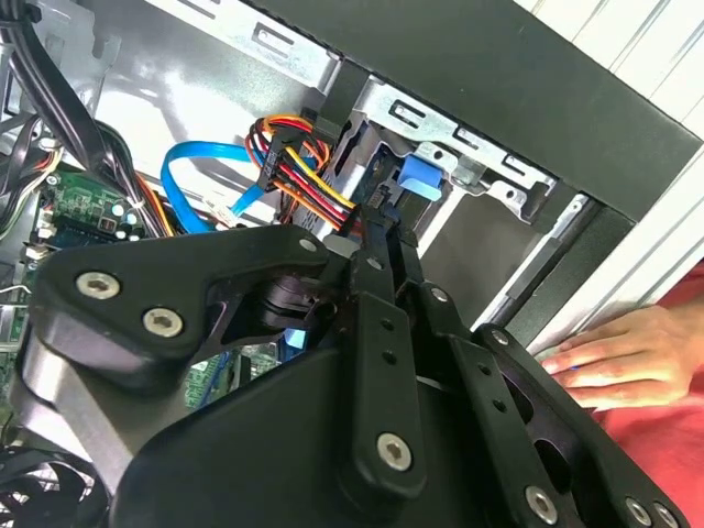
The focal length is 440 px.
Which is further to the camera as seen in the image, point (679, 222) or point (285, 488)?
point (679, 222)

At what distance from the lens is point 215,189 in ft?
1.07

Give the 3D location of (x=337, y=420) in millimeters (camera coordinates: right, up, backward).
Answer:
(-2, -26, -71)

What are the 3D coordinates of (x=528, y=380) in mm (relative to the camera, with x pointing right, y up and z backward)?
(44, -29, -106)

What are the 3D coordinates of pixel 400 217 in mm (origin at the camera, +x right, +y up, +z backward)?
(21, 19, -181)

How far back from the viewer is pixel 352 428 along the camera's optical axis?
0.06 metres

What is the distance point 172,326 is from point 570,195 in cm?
15.4

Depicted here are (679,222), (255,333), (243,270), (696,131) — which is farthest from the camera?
(679,222)

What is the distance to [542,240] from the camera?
179 mm

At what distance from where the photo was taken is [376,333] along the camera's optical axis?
86 mm

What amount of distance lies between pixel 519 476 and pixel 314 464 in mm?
32

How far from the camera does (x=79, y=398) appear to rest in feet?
0.22

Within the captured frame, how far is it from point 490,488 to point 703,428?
0.66 metres

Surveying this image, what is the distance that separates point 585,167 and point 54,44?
249 mm

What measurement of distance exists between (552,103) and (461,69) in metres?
0.04

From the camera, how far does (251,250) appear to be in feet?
0.32

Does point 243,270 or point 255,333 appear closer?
point 243,270

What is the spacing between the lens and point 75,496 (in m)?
0.34

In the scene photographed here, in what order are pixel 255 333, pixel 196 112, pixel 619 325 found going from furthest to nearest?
pixel 619 325 > pixel 196 112 > pixel 255 333

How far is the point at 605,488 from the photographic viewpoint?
0.254ft

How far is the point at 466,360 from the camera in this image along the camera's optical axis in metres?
0.09

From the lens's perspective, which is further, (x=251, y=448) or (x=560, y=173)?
(x=560, y=173)
